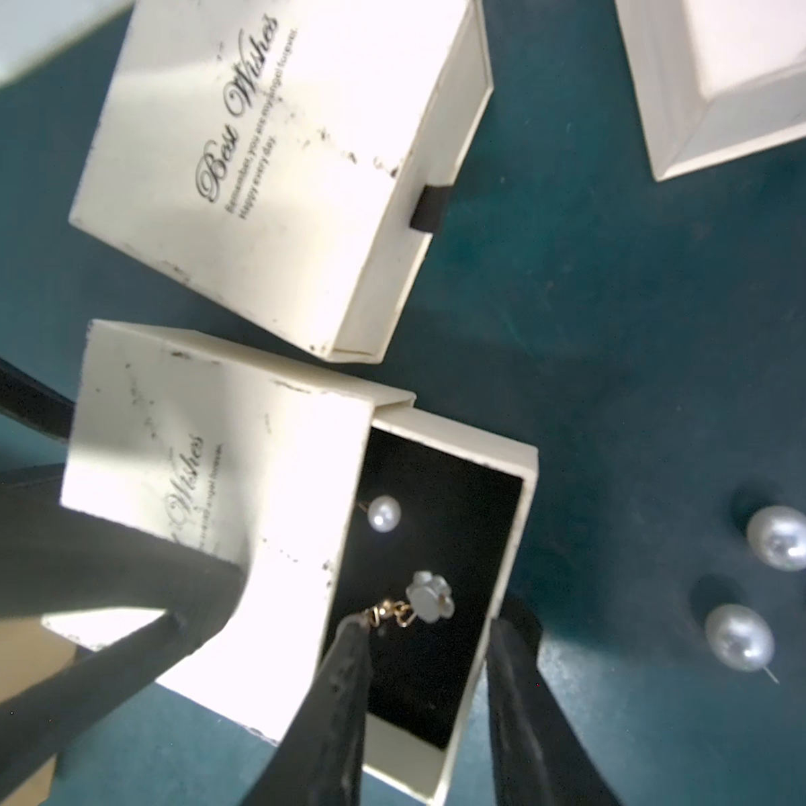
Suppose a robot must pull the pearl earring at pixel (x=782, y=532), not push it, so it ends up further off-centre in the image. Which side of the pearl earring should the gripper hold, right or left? right
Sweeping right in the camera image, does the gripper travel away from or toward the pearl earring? toward
